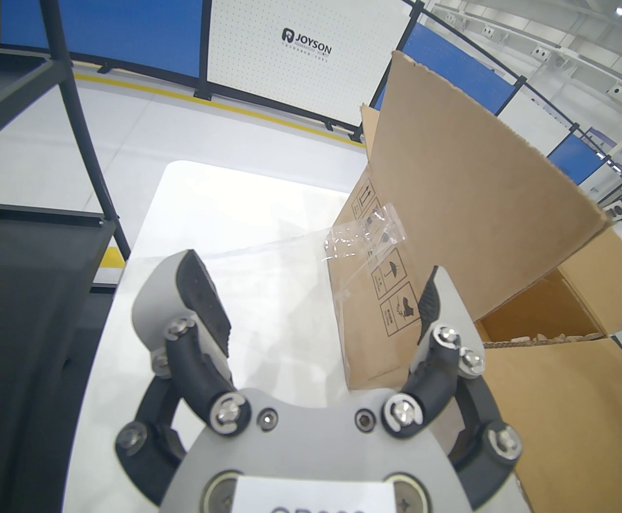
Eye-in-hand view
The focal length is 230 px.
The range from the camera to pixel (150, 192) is 114.6 centimeters.
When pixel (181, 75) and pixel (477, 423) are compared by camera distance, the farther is pixel (181, 75).
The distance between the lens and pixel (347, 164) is 207.9 centimeters.
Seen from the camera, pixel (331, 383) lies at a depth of 27.6 centimeters.
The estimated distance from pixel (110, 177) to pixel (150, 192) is 20.7 centimeters.
